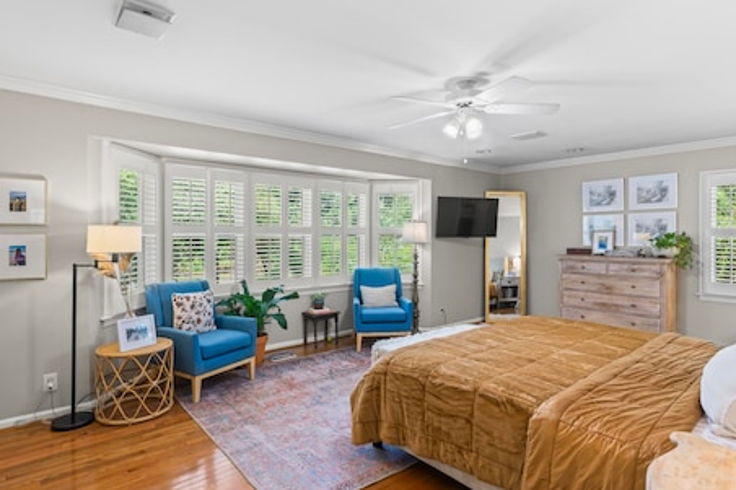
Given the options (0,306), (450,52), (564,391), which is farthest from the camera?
(0,306)

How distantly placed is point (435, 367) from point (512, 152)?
163 inches

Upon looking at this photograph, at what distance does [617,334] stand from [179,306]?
12.3 ft

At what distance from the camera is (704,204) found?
16.7ft

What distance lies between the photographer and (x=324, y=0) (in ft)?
6.98

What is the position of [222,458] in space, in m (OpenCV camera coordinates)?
(-0.93, 1.35, 2.93)

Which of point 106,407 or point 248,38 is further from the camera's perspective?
point 106,407

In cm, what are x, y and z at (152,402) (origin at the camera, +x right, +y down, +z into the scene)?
(-177, 129, 378)

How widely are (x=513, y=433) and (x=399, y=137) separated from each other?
12.2ft

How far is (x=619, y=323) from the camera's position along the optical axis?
5.36 m

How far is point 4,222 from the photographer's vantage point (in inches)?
127

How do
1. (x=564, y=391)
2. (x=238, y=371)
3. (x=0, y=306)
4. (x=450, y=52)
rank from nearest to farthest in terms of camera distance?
(x=564, y=391) → (x=450, y=52) → (x=0, y=306) → (x=238, y=371)

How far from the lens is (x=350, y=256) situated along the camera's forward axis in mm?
6275

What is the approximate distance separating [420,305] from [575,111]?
3.34m

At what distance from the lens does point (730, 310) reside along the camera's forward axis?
196 inches

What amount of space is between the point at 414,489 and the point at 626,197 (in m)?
4.93

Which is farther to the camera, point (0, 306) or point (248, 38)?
point (0, 306)

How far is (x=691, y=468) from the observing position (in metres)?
1.36

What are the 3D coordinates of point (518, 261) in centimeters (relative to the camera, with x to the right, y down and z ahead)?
(234, 24, 688)

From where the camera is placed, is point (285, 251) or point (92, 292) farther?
point (285, 251)

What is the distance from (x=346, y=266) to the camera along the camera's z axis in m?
6.20

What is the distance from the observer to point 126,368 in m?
3.90

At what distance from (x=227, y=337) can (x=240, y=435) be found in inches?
42.5
